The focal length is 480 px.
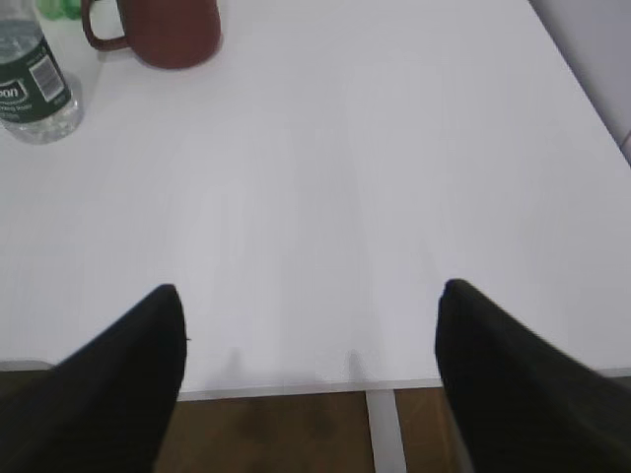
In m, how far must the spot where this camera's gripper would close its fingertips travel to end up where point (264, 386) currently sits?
0.176

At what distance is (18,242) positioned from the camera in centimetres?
33.5

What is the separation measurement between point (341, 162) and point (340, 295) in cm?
11.5

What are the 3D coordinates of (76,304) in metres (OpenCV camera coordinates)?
(-0.153, 0.055, 0.309)

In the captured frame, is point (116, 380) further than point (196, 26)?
No

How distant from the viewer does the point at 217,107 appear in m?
0.414

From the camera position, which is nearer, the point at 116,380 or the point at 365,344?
the point at 116,380

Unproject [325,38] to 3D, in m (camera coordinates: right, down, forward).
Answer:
(0.008, -0.174, 0.470)

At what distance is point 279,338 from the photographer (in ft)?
0.972

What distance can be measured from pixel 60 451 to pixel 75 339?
26.0cm

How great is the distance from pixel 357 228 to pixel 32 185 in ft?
0.801

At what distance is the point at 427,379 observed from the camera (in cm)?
28.1

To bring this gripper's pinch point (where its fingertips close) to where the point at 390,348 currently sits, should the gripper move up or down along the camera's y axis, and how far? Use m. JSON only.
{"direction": "down", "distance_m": 0.053}

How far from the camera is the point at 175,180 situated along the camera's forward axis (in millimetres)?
368

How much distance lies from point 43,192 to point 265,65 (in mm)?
215

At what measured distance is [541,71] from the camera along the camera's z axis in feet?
1.450

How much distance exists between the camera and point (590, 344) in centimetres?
29.4

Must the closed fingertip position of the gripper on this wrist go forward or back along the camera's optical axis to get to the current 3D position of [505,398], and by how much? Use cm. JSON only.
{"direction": "back", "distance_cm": 3.7}

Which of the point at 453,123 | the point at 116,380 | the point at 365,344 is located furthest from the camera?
the point at 453,123

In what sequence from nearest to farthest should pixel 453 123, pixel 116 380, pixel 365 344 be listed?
1. pixel 116 380
2. pixel 365 344
3. pixel 453 123

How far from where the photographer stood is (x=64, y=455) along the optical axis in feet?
0.217

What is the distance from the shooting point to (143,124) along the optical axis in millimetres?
402

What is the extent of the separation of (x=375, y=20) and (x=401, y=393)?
36.4 centimetres

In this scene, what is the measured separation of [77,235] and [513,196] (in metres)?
0.314

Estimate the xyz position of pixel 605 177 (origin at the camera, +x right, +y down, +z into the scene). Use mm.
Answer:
(218, -31, 369)

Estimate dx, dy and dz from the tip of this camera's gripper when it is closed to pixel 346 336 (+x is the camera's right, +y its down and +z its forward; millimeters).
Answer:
(19, 47, 176)
